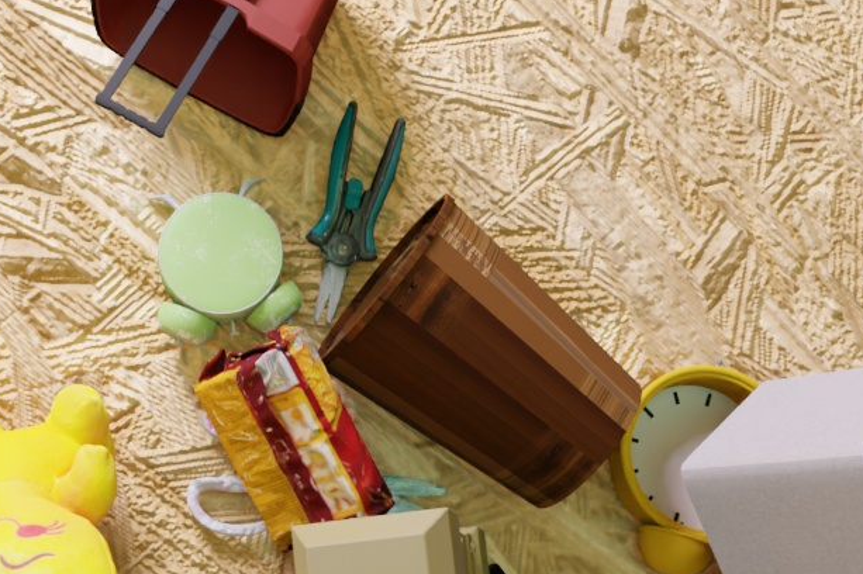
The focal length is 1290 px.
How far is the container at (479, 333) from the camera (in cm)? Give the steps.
Edges: (375, 269), (588, 478)
Actual size ≈ 18.5 cm
Size in pixels = √((588 − 375)² + (478 − 269)²) = 298 px
Distance = focal length × actual size / size in pixels = 1290 × 18.5 / 298 = 80.1 cm
